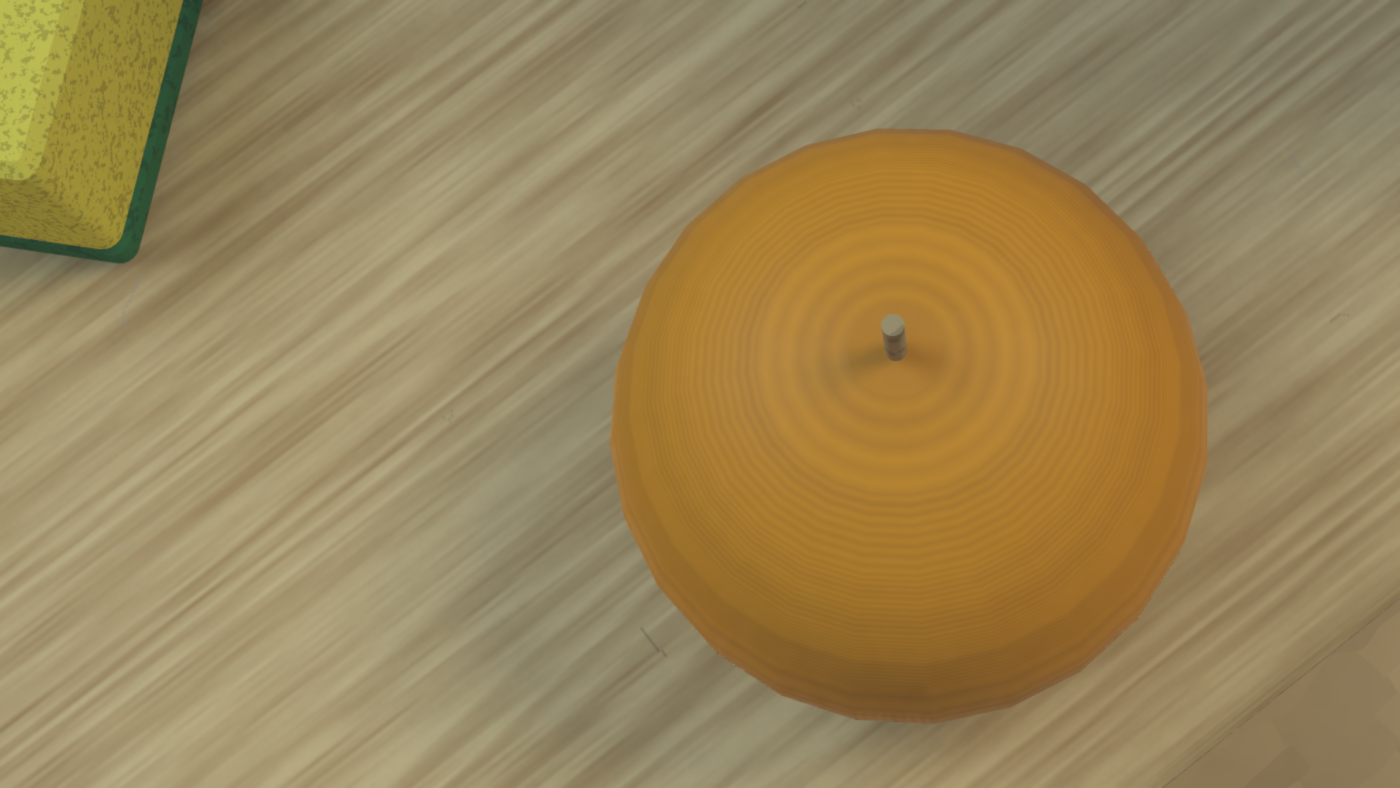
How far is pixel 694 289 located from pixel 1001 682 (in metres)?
0.060

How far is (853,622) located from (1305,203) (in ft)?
0.364

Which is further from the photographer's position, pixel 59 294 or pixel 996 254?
pixel 59 294

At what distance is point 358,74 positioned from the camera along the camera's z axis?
33.9cm

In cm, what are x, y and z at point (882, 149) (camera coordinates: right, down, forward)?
(2.2, -3.0, 26.2)

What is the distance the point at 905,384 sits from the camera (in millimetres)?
243

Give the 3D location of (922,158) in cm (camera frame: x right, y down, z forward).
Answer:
(2.7, -2.8, 25.9)

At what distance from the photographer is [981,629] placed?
24.8 centimetres

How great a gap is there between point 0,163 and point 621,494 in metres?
0.101

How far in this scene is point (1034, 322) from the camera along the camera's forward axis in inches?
9.65

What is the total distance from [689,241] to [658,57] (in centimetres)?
7.5

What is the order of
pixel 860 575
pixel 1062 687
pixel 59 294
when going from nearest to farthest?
pixel 860 575 → pixel 1062 687 → pixel 59 294

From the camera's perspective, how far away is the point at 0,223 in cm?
32.4

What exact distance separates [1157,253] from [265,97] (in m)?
0.140

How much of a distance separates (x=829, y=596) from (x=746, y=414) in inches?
0.91

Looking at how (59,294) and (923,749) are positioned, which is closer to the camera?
(923,749)

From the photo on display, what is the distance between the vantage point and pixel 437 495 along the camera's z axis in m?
0.319

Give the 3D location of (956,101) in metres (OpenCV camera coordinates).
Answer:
(0.039, -0.044, 0.325)

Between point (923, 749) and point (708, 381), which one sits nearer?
point (708, 381)

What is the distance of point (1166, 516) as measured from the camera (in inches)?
10.04

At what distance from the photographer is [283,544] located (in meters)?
0.320

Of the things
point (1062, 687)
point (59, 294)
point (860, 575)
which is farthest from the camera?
point (59, 294)

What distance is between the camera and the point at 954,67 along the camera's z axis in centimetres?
32.7
